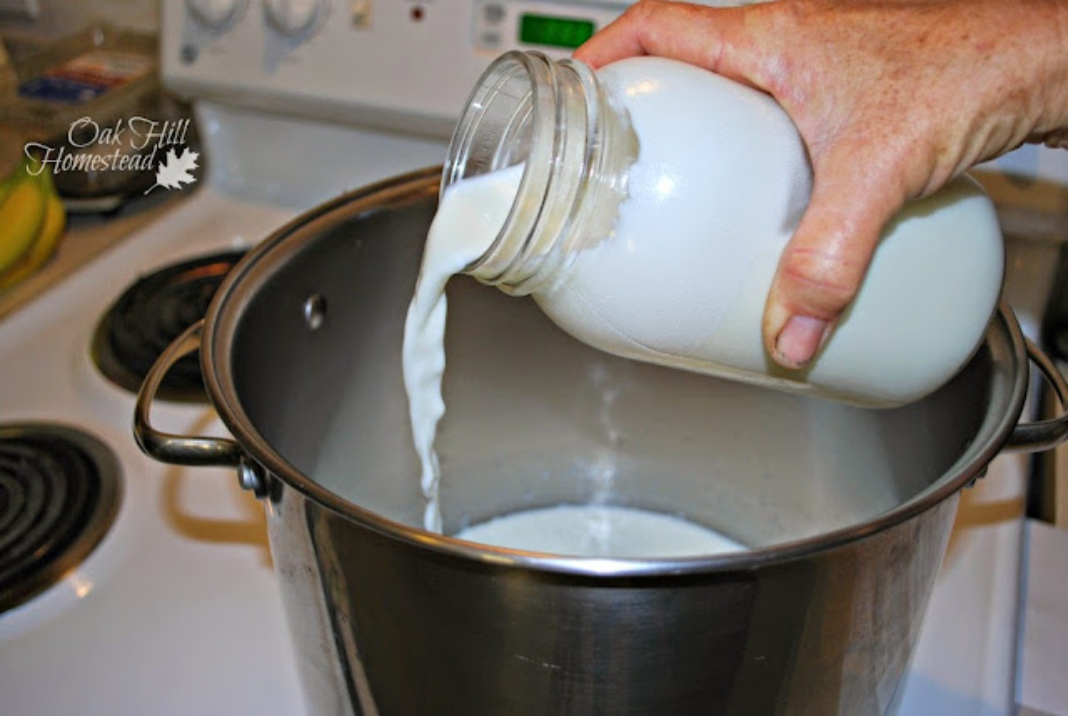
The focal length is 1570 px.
> Check whether the burner drip pan at [159, 324] lies at a greater depth than the glass jar at [708, 227].
A) Yes
B) No
A
> How much larger is the depth of the spot at [189, 559] than that of the spot at [663, 324]?
A) 7.9 centimetres
B) 14.6 centimetres
B
> Please compute the straight-line distance between the glass jar at [708, 227] and the spot at [329, 453].
A) 60.1 centimetres
B) 28.2 centimetres
B
> What depth does the camera see the spot at [453, 453] at?
A) 42.2 centimetres
B) 86.3 centimetres
B
> i need the depth for the spot at [329, 453]
A) 37.4 centimetres
B) 17.7 centimetres
C) 78.9 centimetres
C
> Distance between the burner drip pan at [159, 324] and the spot at [453, 453] please
A) 8.9 centimetres
B) 17.7 centimetres
C) 12.5 centimetres
B
